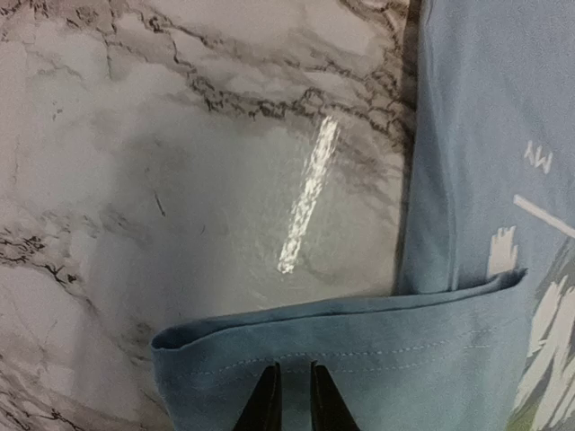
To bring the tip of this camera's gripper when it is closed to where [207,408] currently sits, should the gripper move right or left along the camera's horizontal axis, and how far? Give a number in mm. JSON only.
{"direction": "left", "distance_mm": 33}

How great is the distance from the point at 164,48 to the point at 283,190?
71mm

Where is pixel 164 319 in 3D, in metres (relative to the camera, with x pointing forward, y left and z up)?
(0.094, 0.044, -0.033)

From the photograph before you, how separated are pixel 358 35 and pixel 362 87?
25 mm

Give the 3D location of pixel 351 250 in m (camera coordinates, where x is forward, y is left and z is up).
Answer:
(0.106, -0.021, -0.010)

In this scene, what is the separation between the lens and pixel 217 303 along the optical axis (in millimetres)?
98

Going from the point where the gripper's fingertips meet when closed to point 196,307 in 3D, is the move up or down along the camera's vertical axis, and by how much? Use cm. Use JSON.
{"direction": "up", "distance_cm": 2.4}

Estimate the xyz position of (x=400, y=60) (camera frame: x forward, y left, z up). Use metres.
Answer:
(0.111, -0.046, 0.069)

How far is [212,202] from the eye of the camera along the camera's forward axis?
0.321 ft

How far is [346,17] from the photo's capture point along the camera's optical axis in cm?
10.7

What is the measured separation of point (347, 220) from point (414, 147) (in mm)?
40

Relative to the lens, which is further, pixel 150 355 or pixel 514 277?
pixel 514 277

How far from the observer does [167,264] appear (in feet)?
0.311

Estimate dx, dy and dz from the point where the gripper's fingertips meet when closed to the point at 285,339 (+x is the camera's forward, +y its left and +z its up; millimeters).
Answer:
(8, 4, 12)

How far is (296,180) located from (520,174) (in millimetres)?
117

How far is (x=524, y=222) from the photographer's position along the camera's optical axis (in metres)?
0.124

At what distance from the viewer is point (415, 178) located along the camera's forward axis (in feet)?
0.357

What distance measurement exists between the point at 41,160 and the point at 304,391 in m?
0.131

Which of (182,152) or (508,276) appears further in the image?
(508,276)

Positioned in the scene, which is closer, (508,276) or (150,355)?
(150,355)

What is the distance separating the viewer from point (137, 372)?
9.2cm

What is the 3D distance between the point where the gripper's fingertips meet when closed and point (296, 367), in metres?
0.007

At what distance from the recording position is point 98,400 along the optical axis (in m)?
0.088

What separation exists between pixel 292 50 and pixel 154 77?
5.2 centimetres

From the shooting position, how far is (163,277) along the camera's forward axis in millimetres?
95
